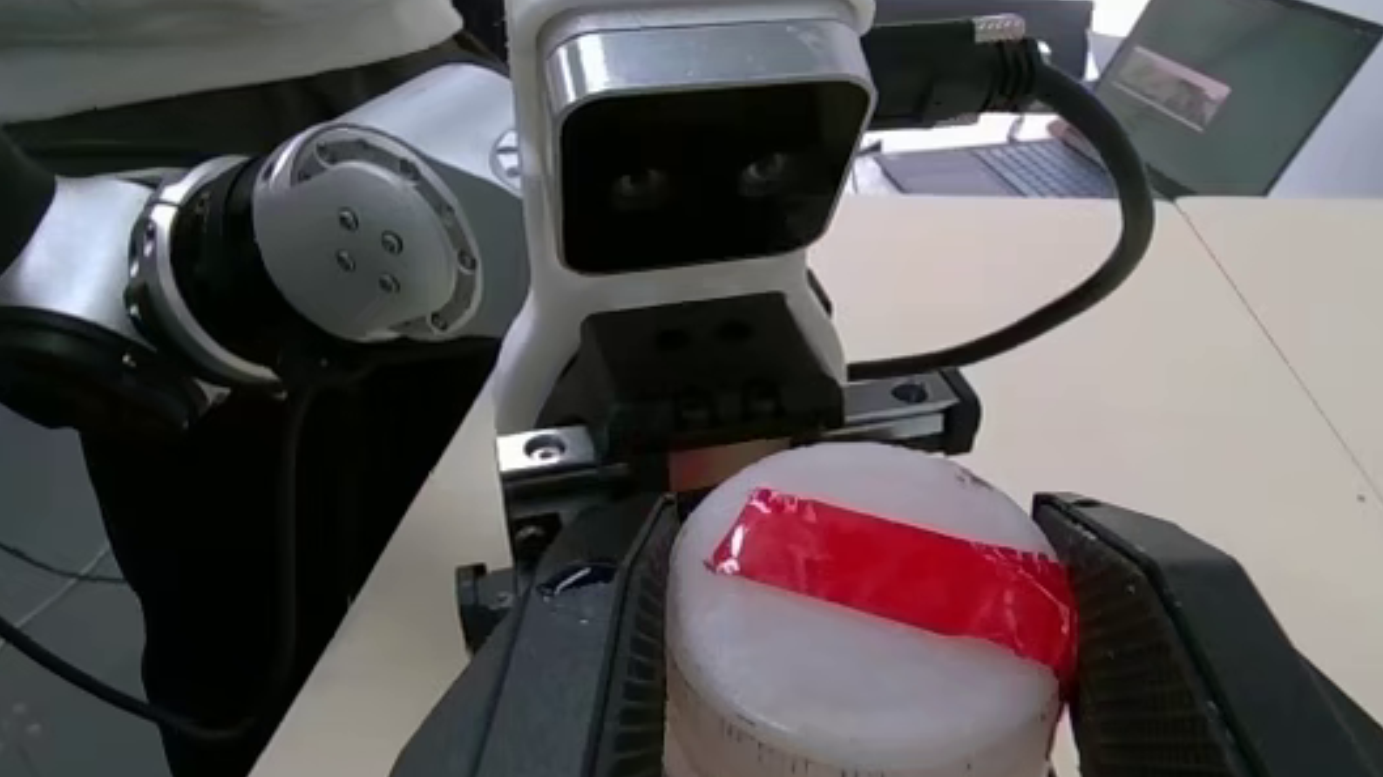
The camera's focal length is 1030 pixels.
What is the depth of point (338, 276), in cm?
24.7
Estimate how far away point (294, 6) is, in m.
0.483
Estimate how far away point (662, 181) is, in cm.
12.8
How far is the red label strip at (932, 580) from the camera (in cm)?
9.0
